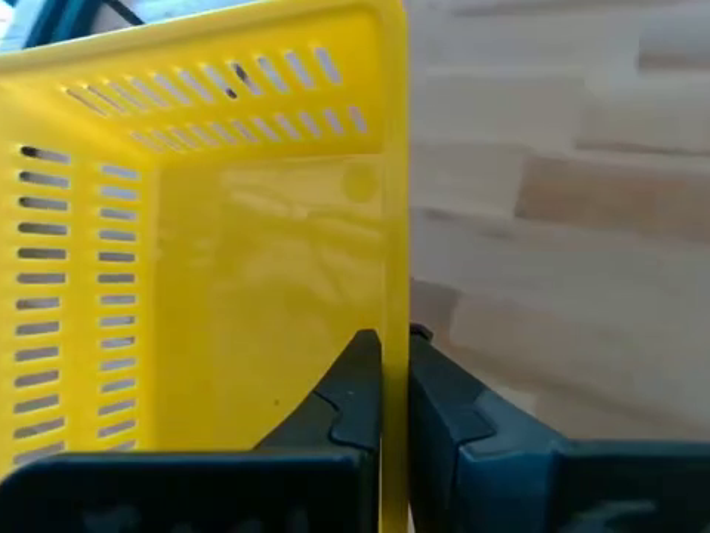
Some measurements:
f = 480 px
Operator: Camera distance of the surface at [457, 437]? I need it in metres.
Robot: around 0.063 metres
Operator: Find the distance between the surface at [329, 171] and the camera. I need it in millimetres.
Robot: around 167 millimetres
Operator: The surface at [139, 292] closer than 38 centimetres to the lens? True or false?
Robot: true
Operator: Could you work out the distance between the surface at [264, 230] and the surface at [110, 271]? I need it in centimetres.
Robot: around 5.5 centimetres
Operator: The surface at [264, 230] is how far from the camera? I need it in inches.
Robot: around 6.7 inches
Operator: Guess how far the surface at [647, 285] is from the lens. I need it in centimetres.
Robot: around 22.9 centimetres
